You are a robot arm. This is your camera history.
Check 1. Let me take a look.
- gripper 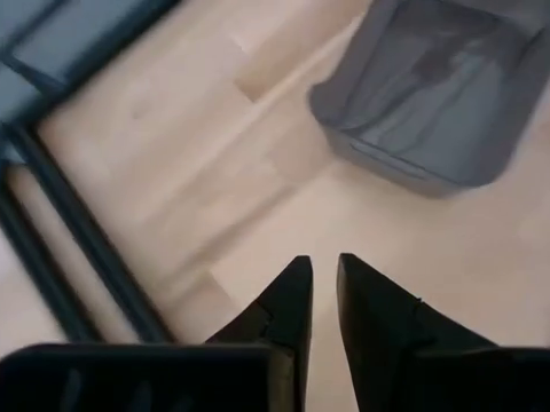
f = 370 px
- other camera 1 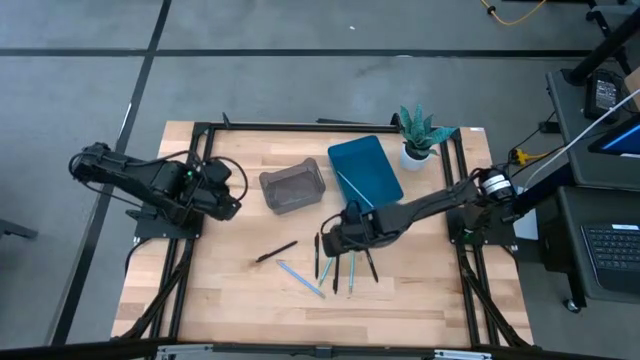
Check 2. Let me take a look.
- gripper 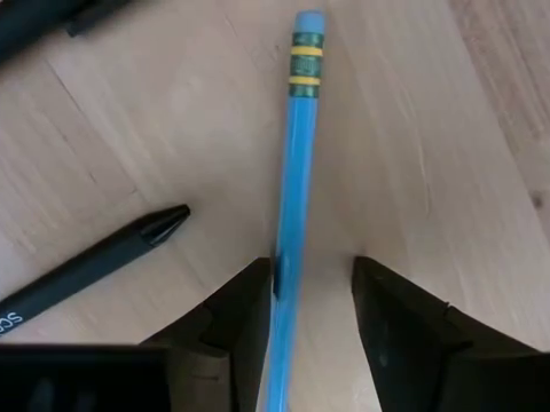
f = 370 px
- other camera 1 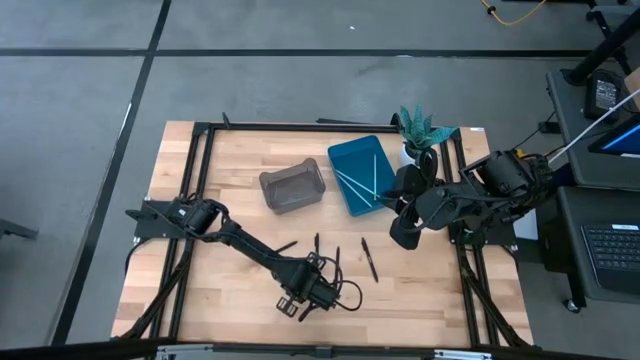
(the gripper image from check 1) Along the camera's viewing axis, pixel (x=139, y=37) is 40.2 cm out.
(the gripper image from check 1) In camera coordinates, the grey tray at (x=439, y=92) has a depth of 32.8 cm.
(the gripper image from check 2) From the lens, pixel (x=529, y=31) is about 8.6 cm away.
